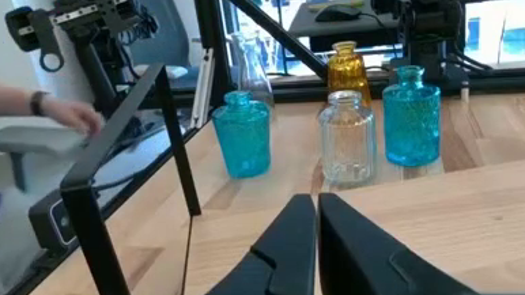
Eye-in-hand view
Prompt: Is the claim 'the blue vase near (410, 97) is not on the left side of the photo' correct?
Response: Yes

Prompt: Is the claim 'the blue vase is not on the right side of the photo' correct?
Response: No

